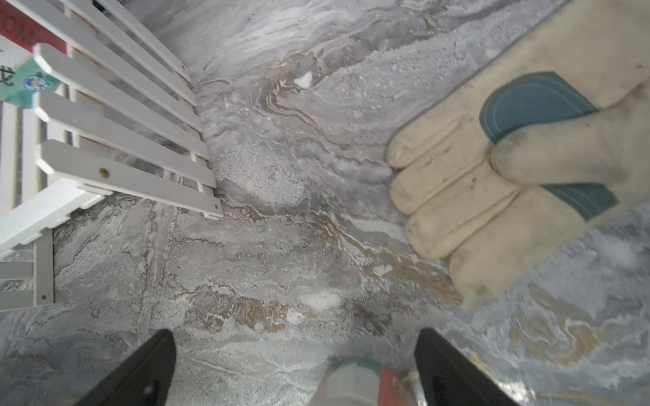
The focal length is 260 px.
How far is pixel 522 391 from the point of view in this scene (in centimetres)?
20.9

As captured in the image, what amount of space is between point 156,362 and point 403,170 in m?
0.220

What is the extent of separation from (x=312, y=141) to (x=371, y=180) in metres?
0.078

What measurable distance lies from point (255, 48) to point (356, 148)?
0.193 meters

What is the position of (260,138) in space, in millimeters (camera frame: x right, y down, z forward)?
(-78, -72, 303)

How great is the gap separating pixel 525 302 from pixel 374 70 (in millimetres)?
237

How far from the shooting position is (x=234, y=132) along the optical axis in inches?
12.30

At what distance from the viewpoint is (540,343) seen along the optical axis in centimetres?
21.3

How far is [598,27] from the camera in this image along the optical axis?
0.772 ft

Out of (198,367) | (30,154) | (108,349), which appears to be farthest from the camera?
(108,349)

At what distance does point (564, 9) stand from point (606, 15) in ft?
0.091

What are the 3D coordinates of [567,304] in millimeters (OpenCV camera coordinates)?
(177, 69, 215)

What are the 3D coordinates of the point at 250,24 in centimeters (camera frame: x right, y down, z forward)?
(-10.2, -22.6, 34.1)

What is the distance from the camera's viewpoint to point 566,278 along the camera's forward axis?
0.721ft

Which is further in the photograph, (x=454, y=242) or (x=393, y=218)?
(x=393, y=218)

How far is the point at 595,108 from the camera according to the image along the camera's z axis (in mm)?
228

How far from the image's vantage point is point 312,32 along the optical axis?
315 mm

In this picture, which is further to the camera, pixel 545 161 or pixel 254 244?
pixel 254 244

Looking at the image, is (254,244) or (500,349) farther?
(254,244)

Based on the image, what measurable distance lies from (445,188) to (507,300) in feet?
0.306

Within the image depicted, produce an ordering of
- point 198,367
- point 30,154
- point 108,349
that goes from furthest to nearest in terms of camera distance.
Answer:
point 108,349
point 198,367
point 30,154

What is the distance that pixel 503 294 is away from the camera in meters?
0.226

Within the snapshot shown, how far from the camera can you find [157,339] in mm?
82
